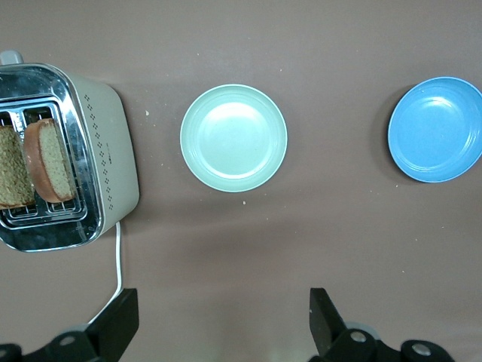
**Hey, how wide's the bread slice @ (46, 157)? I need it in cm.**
5.1 cm

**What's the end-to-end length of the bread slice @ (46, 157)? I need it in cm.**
9.8 cm

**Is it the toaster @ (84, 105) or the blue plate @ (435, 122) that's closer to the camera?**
the toaster

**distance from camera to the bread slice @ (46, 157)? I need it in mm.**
345 mm

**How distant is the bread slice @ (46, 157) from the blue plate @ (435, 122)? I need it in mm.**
654 mm

